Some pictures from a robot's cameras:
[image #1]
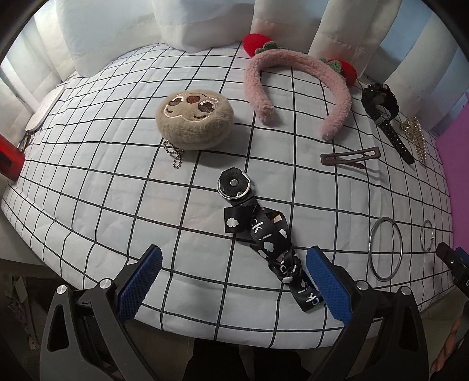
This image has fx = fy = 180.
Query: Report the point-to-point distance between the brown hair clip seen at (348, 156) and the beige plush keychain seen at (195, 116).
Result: approximately 170 millimetres
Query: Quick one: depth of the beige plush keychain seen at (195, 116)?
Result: approximately 140 millimetres
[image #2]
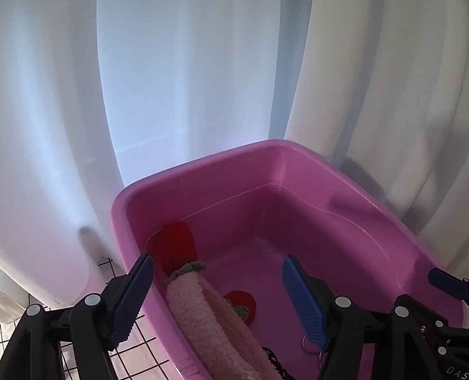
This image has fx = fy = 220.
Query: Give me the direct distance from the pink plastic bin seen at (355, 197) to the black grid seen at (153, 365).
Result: approximately 339 millimetres
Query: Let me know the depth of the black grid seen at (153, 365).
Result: approximately 209 millimetres
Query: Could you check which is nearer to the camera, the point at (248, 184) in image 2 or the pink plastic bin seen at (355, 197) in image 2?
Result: the pink plastic bin seen at (355, 197) in image 2
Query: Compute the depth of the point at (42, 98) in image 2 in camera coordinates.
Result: approximately 112 millimetres
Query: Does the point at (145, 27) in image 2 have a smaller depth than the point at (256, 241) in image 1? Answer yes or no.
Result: no
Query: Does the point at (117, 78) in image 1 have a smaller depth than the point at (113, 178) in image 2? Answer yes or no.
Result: no
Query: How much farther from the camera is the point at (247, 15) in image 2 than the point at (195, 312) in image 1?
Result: 44 millimetres
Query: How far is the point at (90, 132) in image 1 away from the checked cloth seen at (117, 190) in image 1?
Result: approximately 124 millimetres
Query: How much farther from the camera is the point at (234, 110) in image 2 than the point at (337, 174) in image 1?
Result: 80 millimetres
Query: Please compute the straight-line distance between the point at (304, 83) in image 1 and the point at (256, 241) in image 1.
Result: approximately 234 millimetres
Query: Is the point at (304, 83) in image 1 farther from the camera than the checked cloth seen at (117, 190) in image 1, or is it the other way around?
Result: the point at (304, 83) in image 1
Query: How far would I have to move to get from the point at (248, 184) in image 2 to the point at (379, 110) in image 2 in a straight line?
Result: approximately 236 millimetres
